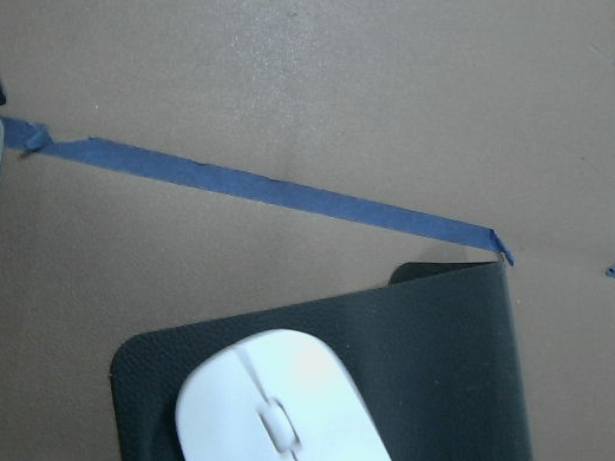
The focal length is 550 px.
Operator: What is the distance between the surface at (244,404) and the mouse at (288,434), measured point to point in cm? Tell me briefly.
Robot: Somewhere around 1.7 centimeters.
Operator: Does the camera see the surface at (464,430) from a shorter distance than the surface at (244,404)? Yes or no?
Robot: no
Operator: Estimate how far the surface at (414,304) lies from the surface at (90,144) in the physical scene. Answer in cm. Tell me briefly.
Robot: Somewhere around 12.8 centimeters.
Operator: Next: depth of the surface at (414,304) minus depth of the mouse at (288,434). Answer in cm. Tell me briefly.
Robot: Roughly 3.1 centimeters farther from the camera.
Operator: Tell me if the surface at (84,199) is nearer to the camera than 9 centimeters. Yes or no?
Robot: no
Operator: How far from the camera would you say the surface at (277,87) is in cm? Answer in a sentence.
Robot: The camera is 21.4 centimeters from the surface at (277,87).
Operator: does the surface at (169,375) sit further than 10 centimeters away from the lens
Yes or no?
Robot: yes
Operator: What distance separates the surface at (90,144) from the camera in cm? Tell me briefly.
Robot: Estimated at 18.3 centimeters.
